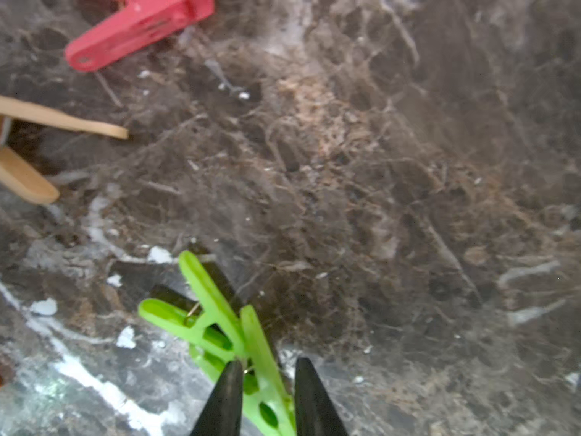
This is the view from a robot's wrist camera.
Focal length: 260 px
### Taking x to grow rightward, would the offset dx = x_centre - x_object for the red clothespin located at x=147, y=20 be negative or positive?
Positive

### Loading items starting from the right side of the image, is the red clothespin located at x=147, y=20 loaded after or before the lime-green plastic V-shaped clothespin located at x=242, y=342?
After

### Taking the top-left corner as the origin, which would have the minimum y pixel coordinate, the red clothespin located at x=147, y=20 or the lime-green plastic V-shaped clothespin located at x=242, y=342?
The red clothespin

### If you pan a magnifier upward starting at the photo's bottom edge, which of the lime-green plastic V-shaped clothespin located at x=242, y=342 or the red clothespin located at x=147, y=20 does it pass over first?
The lime-green plastic V-shaped clothespin

